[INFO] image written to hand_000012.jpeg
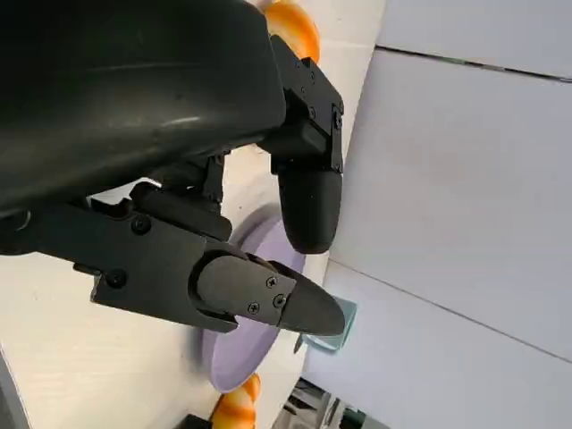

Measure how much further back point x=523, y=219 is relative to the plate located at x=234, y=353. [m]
approx. 0.127 meters

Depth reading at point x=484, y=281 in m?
approx. 0.597 meters

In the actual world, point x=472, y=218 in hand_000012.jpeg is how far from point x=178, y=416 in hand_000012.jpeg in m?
approx. 0.508 meters

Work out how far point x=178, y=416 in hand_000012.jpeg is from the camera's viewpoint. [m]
approx. 0.339 meters

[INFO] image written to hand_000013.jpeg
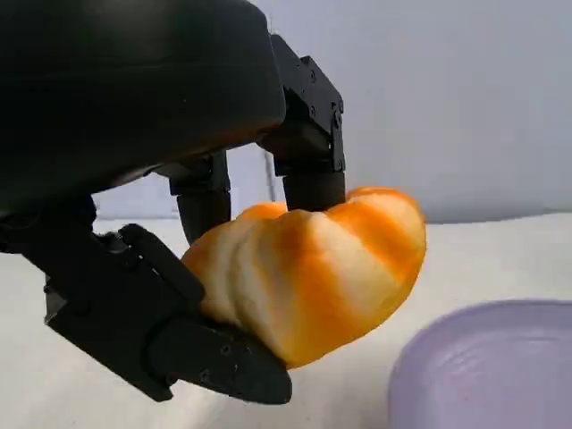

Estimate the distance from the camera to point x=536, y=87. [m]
approx. 0.386 meters

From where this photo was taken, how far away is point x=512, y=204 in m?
approx. 0.448 meters

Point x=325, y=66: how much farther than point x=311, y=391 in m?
approx. 0.208 meters

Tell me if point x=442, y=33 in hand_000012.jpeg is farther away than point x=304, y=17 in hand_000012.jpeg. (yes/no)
yes

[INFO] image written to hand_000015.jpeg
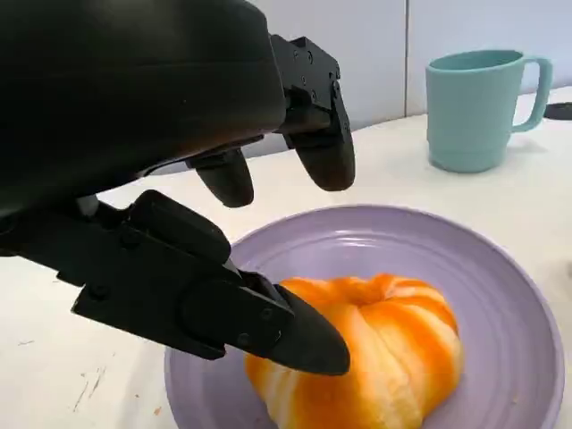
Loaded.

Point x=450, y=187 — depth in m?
approx. 0.341 meters

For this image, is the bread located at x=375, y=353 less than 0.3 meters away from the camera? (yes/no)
yes

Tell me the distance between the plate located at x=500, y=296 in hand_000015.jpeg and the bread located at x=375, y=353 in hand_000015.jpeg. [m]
approx. 0.109 meters

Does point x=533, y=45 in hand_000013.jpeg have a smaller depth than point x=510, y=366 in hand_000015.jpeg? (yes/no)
no

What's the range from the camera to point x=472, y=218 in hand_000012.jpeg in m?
approx. 0.574 meters

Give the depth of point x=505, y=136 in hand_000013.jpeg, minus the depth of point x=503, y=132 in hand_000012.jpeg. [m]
-0.098 meters

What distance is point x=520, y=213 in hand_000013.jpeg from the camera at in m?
approx. 0.451 meters

